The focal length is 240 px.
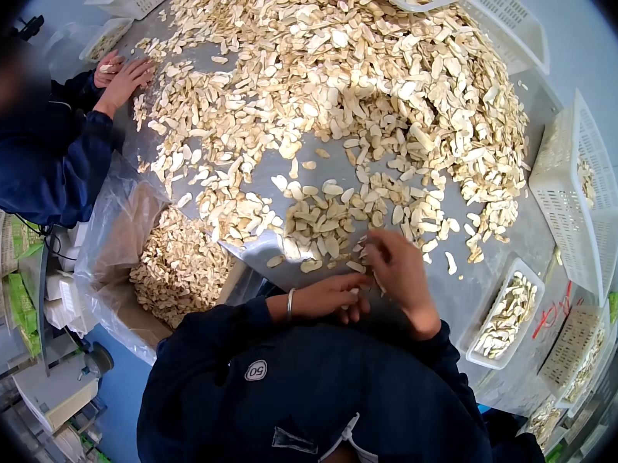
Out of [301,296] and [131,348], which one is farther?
[131,348]

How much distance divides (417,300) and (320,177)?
0.860ft

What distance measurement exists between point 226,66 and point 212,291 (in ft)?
2.253

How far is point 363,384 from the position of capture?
0.647ft

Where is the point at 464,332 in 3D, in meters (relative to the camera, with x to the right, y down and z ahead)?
(0.361, 0.237, 0.426)

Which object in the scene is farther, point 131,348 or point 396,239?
point 131,348

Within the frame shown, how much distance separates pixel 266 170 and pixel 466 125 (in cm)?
38.2

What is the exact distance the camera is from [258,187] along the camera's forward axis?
1.341 ft

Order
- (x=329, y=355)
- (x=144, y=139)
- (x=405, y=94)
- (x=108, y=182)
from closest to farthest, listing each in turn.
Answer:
(x=329, y=355) → (x=405, y=94) → (x=144, y=139) → (x=108, y=182)

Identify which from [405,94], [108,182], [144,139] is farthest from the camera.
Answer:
[108,182]

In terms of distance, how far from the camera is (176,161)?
1.330 feet

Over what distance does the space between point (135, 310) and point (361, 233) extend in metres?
0.764

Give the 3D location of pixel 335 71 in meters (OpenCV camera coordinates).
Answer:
(0.042, -0.256, 0.314)

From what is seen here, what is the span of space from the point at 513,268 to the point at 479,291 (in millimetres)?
128

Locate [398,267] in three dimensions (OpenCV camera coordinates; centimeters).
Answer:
(12.8, 5.2, 32.1)

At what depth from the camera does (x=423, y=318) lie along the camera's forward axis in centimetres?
30.7

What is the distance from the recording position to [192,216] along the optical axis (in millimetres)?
414

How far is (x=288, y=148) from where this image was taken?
40.0cm

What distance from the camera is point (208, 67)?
416 millimetres

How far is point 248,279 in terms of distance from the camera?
21.01 inches

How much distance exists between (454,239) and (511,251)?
8.00 inches

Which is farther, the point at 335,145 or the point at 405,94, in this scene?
the point at 335,145

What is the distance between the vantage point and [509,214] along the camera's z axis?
16.00 inches
